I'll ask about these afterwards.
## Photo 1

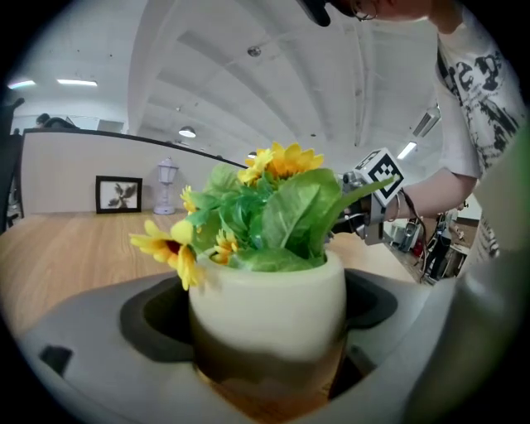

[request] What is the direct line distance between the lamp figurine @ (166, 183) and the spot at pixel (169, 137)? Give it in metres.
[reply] It comes to 6.68 metres.
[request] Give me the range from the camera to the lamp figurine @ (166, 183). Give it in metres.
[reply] 0.35 metres.
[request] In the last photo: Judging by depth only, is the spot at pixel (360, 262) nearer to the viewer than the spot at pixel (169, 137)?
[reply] Yes
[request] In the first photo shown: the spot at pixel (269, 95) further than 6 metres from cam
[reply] No
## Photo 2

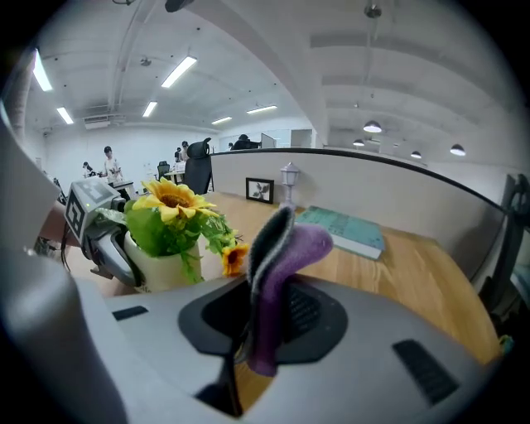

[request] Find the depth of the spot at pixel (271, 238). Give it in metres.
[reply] I'd say 0.09 metres.
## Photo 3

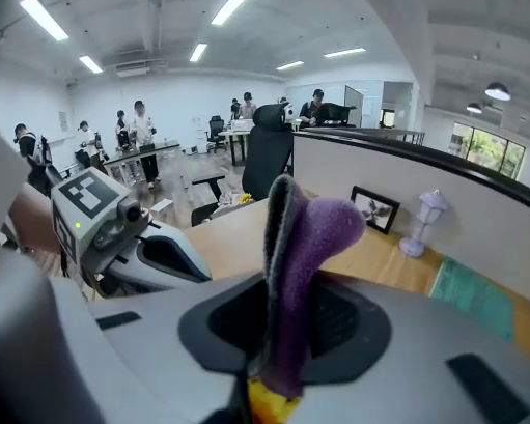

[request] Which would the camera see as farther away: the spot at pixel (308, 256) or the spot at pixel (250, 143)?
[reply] The spot at pixel (250, 143) sits farther back.
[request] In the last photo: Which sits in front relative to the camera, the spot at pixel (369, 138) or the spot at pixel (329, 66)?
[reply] The spot at pixel (369, 138), by the look of it.
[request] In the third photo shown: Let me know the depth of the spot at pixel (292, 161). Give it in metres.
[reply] Depth: 0.68 metres.
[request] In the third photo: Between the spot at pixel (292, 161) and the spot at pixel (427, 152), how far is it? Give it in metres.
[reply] Straight line: 0.52 metres.
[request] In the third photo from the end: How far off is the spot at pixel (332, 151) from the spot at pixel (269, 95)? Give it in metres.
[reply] Straight line: 3.42 metres.
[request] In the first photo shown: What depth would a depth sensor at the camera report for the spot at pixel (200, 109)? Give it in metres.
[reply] It's roughly 3.39 metres from the lens.
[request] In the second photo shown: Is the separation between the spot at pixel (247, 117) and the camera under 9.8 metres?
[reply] Yes
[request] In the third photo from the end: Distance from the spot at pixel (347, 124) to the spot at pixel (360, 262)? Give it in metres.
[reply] They're about 4.79 metres apart.
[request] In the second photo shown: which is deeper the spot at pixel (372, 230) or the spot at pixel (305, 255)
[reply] The spot at pixel (372, 230) is more distant.
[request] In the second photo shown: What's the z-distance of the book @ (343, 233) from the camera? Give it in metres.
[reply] The depth is 0.30 metres.
